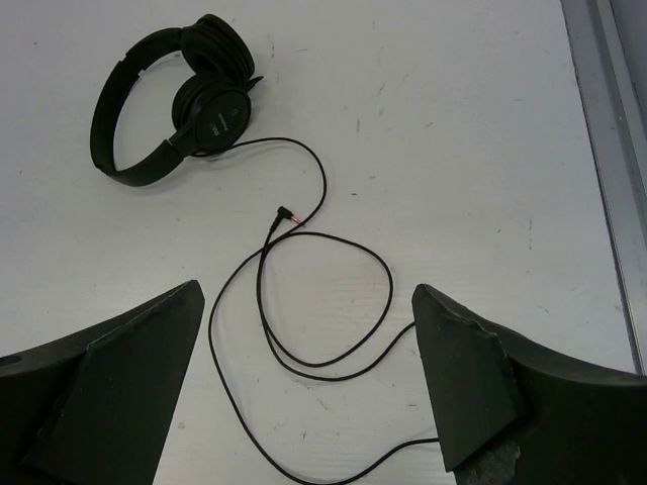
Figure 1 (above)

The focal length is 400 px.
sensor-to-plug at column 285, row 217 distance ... 344 mm
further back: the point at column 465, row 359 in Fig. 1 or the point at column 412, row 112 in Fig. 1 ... the point at column 412, row 112 in Fig. 1
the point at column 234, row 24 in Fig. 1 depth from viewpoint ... 430 mm
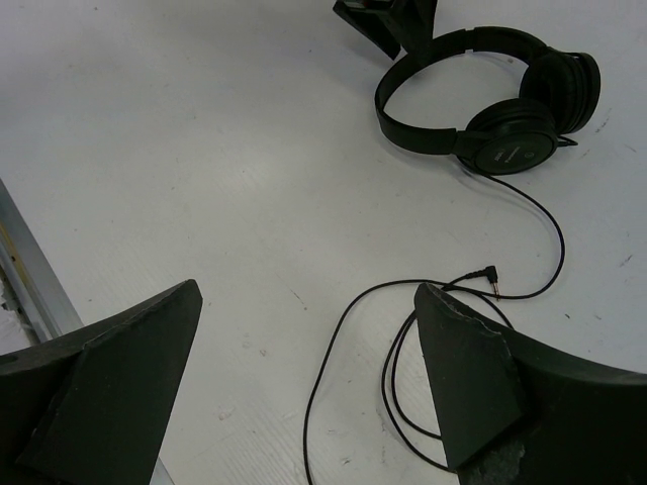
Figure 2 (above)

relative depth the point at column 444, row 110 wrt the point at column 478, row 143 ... 73 mm
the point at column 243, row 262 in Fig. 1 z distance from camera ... 342 mm
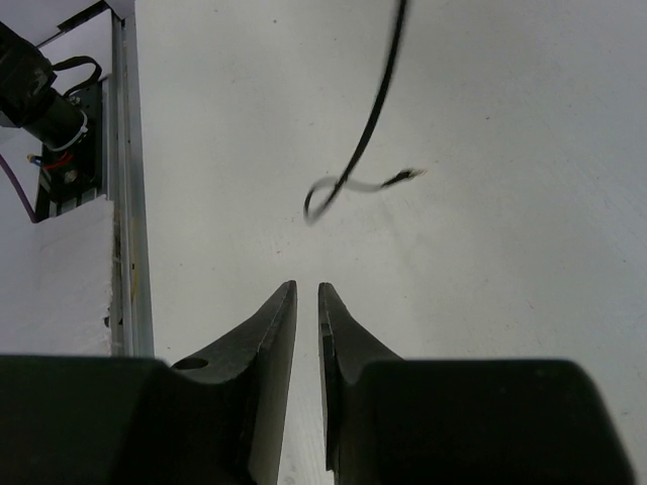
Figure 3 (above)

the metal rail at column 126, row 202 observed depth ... 463 mm
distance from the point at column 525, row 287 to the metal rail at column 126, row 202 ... 426 mm
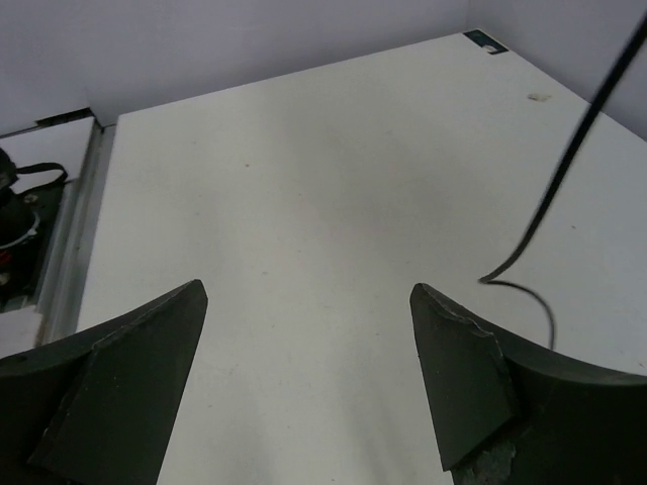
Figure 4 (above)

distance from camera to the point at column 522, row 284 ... 378 mm
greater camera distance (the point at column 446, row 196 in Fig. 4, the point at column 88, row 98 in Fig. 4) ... the point at column 88, row 98 in Fig. 4
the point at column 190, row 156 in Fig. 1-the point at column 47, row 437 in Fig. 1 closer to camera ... the point at column 47, row 437 in Fig. 1
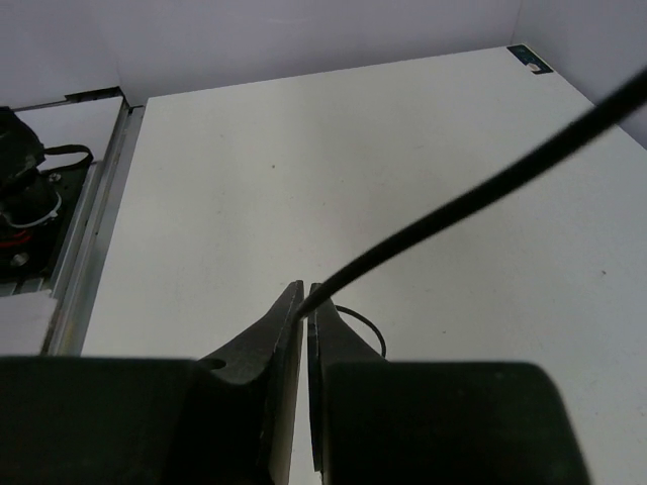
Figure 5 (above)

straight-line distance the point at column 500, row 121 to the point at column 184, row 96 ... 528 mm
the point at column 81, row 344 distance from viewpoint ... 397 mm
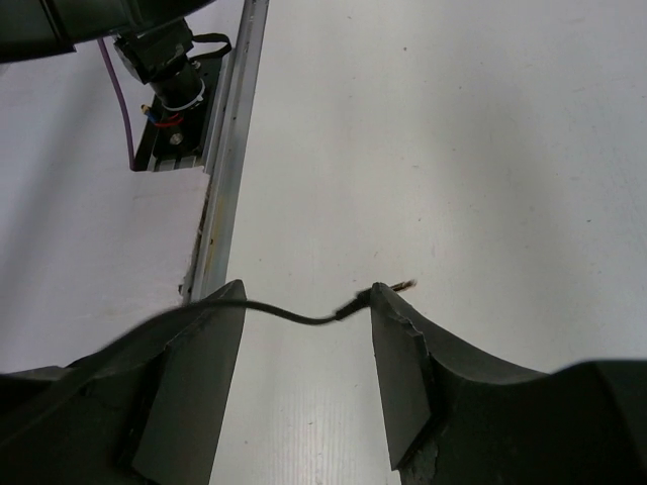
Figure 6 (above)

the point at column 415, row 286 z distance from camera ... 361 mm
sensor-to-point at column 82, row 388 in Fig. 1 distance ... 74 mm
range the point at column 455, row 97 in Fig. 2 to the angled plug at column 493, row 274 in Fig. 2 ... 190 mm
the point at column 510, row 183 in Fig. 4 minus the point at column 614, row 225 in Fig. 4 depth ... 62 mm
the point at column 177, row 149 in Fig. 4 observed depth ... 613 mm
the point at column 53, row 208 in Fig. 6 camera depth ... 528 mm
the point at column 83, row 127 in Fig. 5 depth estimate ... 648 mm
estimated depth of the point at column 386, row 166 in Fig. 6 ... 434 mm
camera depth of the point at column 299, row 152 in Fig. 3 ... 397 mm
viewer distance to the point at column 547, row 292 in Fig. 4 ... 369 mm
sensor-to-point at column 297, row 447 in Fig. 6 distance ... 318 mm
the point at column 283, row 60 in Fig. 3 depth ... 470 mm
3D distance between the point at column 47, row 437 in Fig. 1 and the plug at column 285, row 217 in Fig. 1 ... 285 mm
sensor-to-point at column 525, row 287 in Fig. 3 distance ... 275 mm
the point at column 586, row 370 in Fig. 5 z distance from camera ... 339 mm
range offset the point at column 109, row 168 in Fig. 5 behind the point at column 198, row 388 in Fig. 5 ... 560 mm
